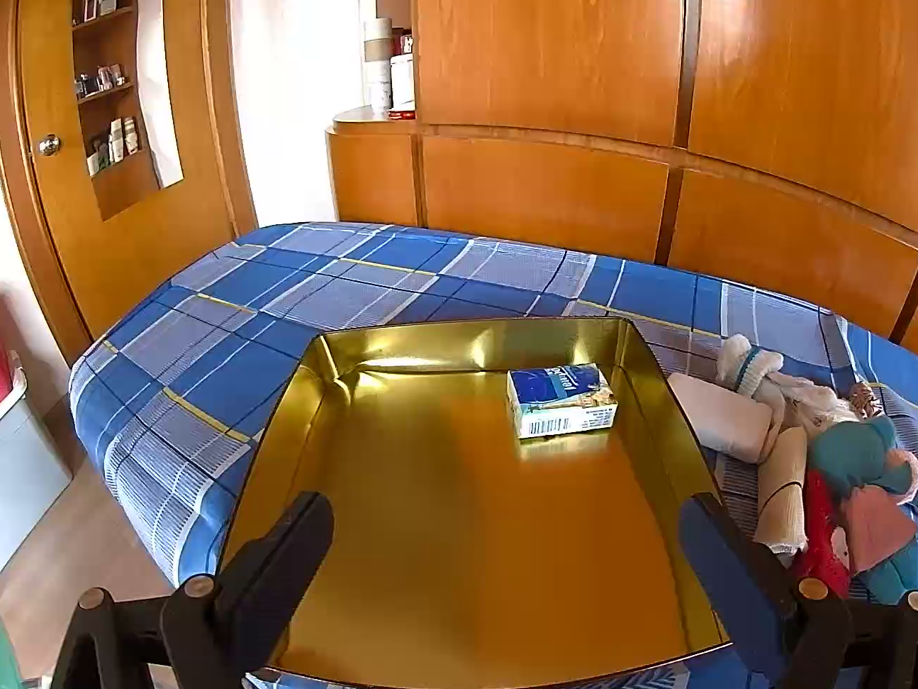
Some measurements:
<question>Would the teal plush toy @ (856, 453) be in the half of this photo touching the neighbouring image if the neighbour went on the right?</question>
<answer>Yes.</answer>
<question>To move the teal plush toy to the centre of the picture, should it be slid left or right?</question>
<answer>Left.</answer>
